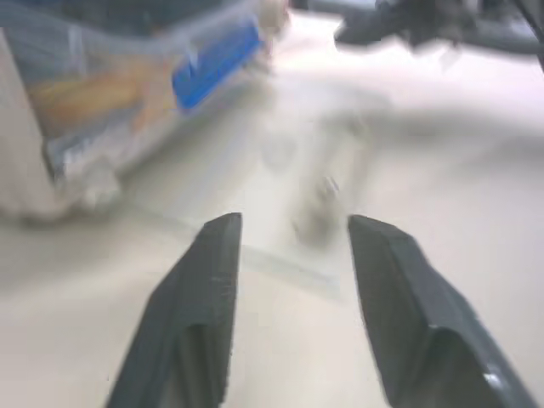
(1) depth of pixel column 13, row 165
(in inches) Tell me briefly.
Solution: 6.3 inches from the camera.
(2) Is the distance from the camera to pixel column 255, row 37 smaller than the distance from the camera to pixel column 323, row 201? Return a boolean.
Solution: False
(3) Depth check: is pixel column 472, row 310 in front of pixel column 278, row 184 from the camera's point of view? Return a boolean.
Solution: True
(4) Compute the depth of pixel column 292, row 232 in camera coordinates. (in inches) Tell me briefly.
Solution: Depth: 8.2 inches.
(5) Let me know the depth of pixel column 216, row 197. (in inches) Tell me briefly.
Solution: That's 9.0 inches.
